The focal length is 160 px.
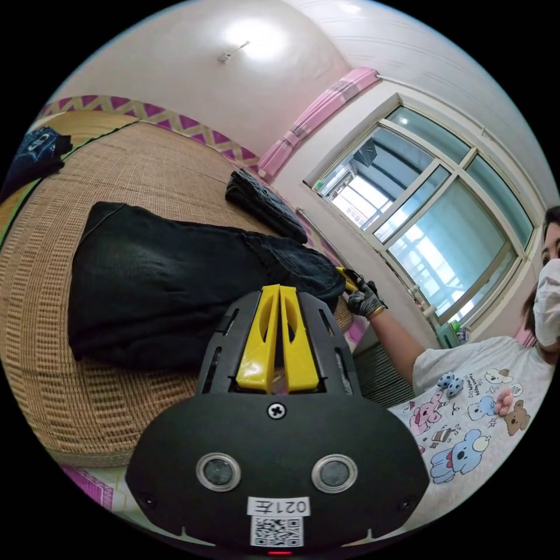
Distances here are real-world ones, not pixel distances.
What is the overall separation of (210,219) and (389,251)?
1569 mm

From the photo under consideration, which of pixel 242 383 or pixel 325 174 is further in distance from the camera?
pixel 325 174

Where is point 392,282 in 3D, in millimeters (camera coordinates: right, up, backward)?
(891, 12, -1179)

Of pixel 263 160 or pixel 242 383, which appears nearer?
pixel 242 383

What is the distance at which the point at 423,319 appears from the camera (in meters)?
0.976

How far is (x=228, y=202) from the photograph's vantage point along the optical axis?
1.772 ft

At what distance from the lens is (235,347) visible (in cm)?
7.4

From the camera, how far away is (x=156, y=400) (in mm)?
104

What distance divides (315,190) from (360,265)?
994mm

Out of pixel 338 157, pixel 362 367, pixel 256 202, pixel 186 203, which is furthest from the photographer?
pixel 338 157

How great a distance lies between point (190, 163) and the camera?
600 mm

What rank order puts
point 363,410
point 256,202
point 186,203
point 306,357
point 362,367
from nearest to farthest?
point 363,410 → point 306,357 → point 186,203 → point 256,202 → point 362,367

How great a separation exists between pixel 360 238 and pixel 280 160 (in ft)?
4.736

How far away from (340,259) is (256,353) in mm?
1364

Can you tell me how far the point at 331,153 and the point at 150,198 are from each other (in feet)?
6.524

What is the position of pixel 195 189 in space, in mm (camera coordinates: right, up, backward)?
(-282, 303, -437)

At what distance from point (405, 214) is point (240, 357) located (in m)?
1.881

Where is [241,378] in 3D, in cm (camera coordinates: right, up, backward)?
(-1.8, -4.0, -6.2)

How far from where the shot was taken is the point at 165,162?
0.430 meters

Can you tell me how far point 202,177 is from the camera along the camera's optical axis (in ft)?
1.836

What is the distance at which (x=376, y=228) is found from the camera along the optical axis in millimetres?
1415

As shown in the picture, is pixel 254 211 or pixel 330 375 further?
pixel 254 211

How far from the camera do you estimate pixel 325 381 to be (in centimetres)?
6.0
